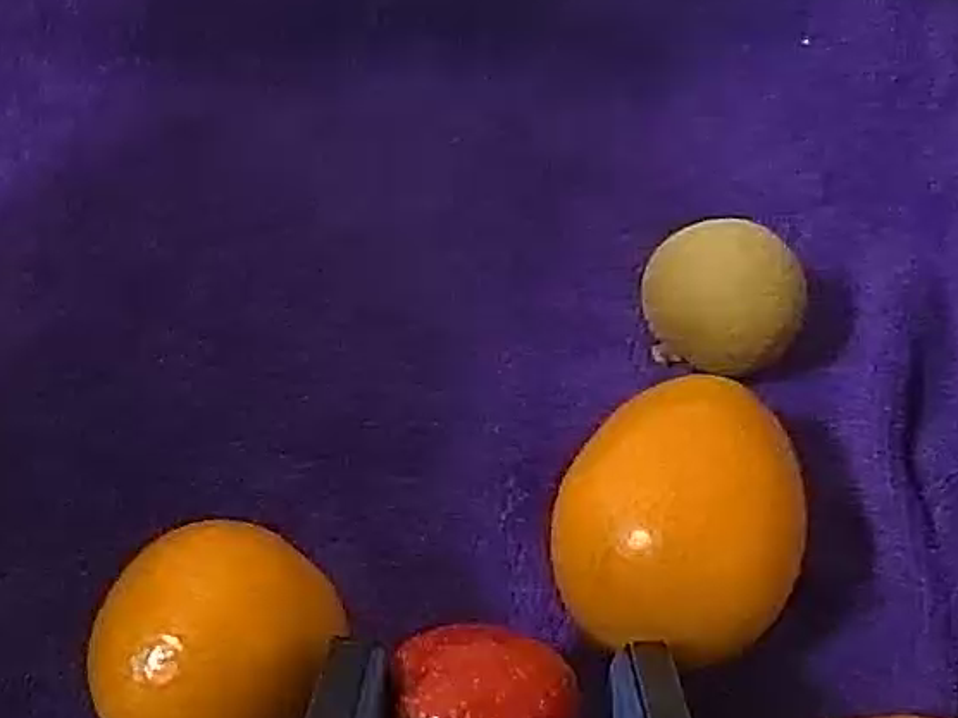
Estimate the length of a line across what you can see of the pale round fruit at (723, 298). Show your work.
Real span ≈ 2.6 cm
Endpoints: (640, 298), (807, 298)
Apparent span = 807 - 640 = 167 px
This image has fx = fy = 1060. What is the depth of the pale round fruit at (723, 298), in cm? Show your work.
Distance from the camera = focal length · real span / apparent span = 1060 · 2.6 / 167 = 16.5 cm
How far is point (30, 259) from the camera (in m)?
0.198
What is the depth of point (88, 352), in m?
0.181
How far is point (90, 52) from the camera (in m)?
0.232
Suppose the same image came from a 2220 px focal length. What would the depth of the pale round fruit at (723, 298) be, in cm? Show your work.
Distance from the camera = focal length · real span / apparent span = 2220 · 2.6 / 167 = 34.6 cm
